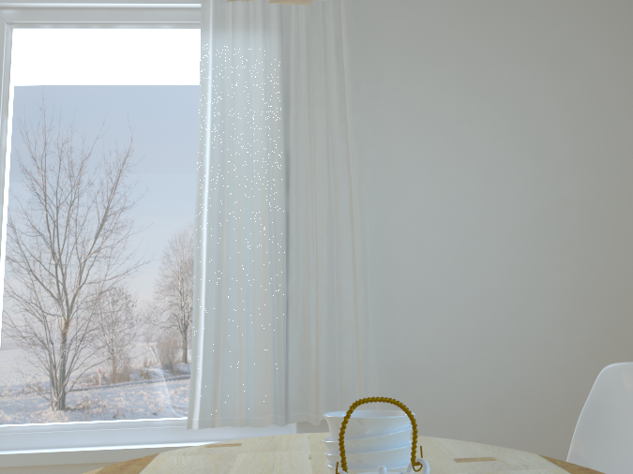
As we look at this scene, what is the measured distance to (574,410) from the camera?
11.8 ft

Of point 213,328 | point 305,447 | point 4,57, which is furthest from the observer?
point 4,57

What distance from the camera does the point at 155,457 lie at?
2062mm

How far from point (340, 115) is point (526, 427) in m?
1.57

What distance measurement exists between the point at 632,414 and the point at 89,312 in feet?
7.77

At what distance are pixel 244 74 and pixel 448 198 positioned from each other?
1.06m

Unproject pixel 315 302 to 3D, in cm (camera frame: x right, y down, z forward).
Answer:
(0, 27, 355)

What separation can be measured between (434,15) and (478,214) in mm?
953

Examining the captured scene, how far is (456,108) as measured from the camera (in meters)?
3.72

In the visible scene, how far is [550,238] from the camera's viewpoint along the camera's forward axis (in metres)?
3.67

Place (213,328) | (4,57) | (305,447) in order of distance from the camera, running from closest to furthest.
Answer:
(305,447) → (213,328) → (4,57)

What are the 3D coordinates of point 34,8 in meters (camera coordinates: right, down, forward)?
(-1.28, -1.04, 3.79)

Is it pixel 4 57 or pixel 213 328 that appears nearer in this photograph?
pixel 213 328

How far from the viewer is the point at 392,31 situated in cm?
375

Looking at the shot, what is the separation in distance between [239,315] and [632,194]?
1.84 meters

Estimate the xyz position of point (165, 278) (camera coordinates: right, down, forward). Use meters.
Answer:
(-0.66, 0.18, 3.72)

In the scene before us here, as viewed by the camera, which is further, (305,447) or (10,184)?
(10,184)

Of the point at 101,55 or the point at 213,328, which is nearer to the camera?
the point at 213,328

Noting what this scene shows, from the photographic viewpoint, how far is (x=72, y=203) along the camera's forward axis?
3740 mm

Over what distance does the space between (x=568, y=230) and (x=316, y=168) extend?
1168 mm

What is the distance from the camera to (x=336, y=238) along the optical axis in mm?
3593

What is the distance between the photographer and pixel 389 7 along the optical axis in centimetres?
376

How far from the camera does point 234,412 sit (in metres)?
3.46
